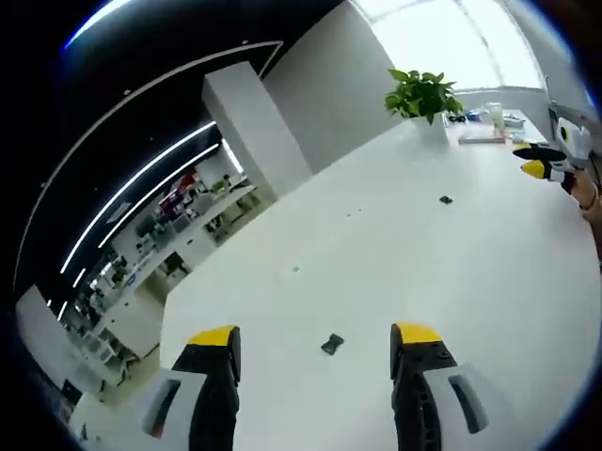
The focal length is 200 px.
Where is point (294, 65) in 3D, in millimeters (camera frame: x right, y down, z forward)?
(-239, -2661, 2242)

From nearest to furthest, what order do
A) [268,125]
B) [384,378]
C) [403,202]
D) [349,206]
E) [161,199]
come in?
[384,378] → [403,202] → [349,206] → [268,125] → [161,199]

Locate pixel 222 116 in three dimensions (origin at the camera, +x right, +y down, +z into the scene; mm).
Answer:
(-1213, -1661, 2194)

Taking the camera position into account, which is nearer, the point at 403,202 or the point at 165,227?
the point at 403,202

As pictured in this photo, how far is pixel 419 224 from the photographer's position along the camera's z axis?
356mm

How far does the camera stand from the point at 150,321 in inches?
63.50

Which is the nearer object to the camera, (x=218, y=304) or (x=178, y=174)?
(x=218, y=304)

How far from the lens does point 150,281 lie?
6.479 ft

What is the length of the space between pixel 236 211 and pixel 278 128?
1721 mm

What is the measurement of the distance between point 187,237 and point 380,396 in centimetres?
227.4

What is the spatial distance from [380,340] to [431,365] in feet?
0.588

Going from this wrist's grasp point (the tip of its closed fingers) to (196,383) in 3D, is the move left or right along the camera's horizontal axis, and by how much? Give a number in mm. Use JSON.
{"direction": "left", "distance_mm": 41}

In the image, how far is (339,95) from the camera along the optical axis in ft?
7.296

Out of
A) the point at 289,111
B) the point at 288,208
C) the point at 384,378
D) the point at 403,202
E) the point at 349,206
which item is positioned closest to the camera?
the point at 384,378

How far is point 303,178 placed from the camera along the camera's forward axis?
9.282ft

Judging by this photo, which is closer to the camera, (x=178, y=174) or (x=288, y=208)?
(x=288, y=208)

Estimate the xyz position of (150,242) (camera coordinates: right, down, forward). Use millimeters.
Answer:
(-3528, 148, 3343)

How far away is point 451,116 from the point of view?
0.862 meters

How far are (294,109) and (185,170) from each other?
2.749 meters

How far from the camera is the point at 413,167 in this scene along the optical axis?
576 millimetres

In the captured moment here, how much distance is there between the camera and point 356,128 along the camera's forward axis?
2.449 meters

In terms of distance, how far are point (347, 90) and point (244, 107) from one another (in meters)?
1.389

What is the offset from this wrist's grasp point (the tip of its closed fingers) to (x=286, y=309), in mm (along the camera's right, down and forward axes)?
(-41, 85, 225)

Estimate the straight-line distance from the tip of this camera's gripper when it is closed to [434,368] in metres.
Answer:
0.086

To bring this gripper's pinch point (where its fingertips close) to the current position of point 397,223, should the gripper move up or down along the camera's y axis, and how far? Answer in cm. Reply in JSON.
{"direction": "up", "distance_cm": 7.8}

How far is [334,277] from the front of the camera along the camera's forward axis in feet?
1.185

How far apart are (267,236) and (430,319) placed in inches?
22.54
